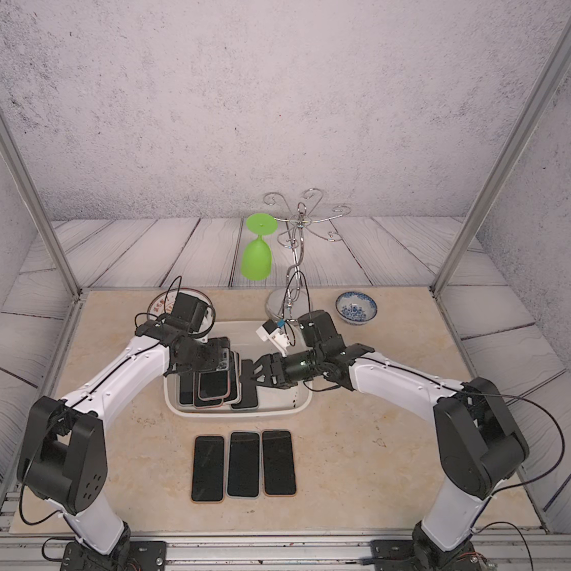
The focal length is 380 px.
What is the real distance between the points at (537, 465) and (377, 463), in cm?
36.7
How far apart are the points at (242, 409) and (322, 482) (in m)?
0.248
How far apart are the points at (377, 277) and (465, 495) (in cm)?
84.6
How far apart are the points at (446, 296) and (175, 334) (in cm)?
99.4
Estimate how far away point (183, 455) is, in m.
0.891
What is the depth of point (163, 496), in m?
0.842
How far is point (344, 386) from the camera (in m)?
0.677
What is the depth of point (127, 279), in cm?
124.8
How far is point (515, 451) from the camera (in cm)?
49.5
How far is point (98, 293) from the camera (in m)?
1.251
